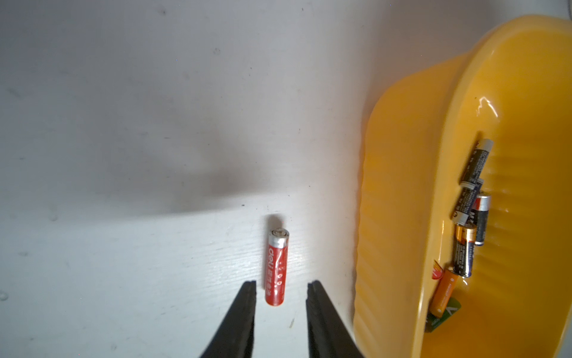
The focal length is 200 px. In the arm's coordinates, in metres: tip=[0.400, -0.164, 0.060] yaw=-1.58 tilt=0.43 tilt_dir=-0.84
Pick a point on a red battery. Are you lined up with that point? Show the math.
Red battery: pixel (276, 268)
Spot straight below the gripper: (265, 248)
Gap right in the picture: about 0.007 m
Gap up in the picture: about -0.012 m
Picture right, in the arm's axes = (cos(yaw), sin(yaw)) = (cos(-1.58), sin(-1.58)) = (-0.009, -1.000)
Picture up, in the arm's axes = (-sin(yaw), cos(yaw)) = (1.000, -0.009)
Move = gap right * picture right + gap up * picture up = 0.007 * (-0.009, -1.000) + (-0.012) * (1.000, -0.009) = (-0.012, -0.007) m
Target = tip + move = (0.400, -0.164) + (-0.012, -0.007) = (0.388, -0.171) m
Distance to move = sqrt((-0.012)^2 + (-0.007)^2) = 0.014 m
Lined up (within 0.02 m)? 0.014 < 0.02, so yes
